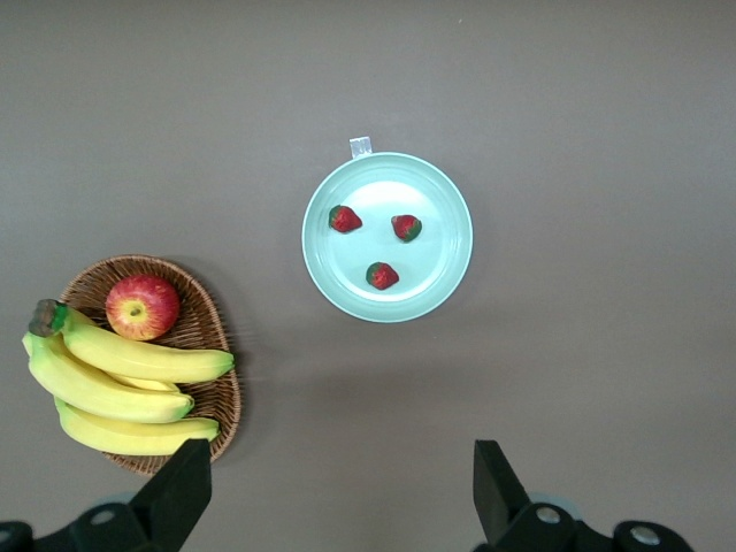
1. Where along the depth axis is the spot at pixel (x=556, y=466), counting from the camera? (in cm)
Around 57 centimetres.
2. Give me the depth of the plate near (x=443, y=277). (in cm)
Around 53 centimetres.
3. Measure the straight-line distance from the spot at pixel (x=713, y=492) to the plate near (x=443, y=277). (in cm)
Around 45 centimetres.
